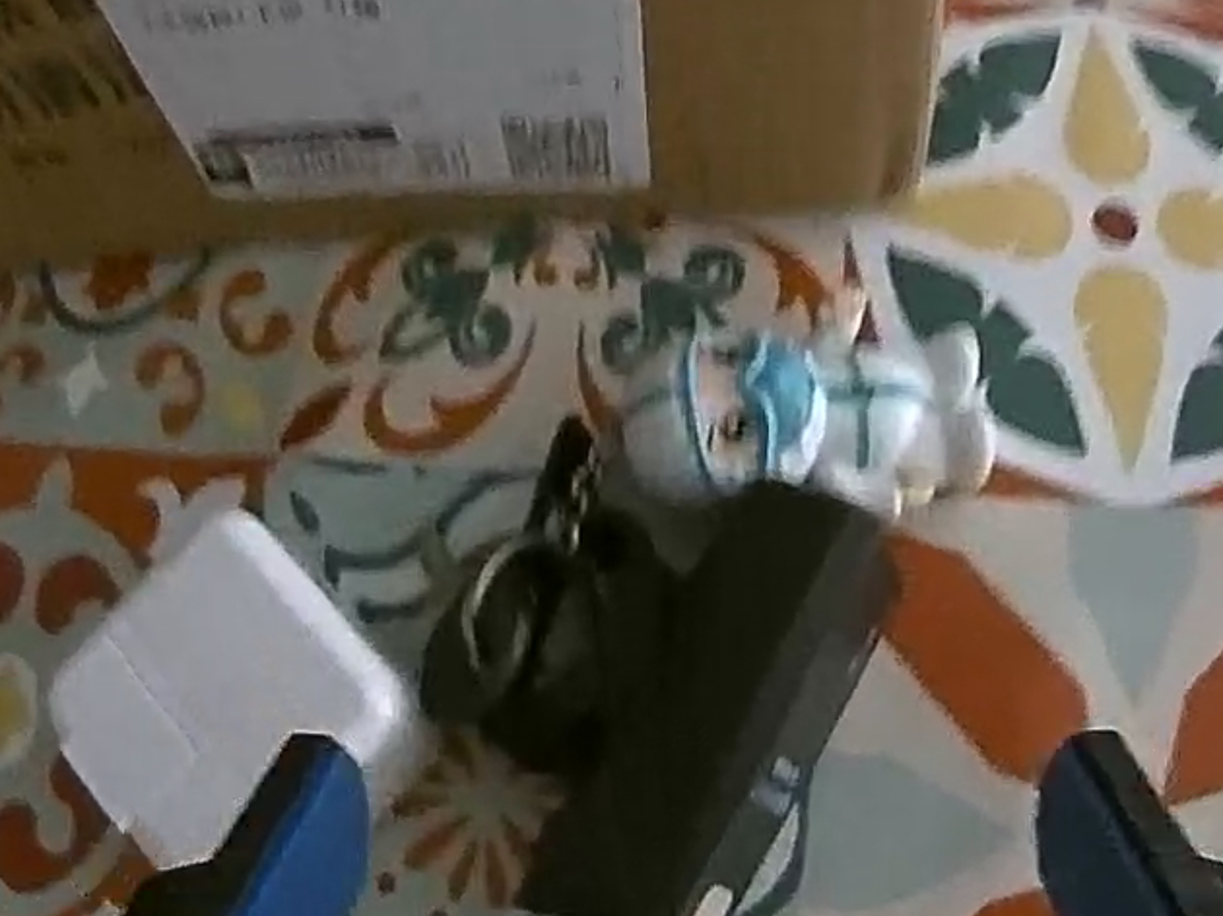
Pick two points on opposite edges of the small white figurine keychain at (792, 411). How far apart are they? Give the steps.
Physical size ≈ 5.5 cm
Endpoints: (621, 399), (993, 426)
Apparent size = √((993 − 621)² + (426 − 399)²) = 373 px
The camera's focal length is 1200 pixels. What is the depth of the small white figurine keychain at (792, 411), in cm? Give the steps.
Distance = focal length × physical size / apparent size = 1200 × 5.5 / 373 = 17.7 cm
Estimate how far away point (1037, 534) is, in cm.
17.5
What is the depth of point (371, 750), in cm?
14.9
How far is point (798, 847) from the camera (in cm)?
16.2
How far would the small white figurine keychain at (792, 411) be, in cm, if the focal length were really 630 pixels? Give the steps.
Distance = focal length × physical size / apparent size = 630 × 5.5 / 373 = 9.3 cm
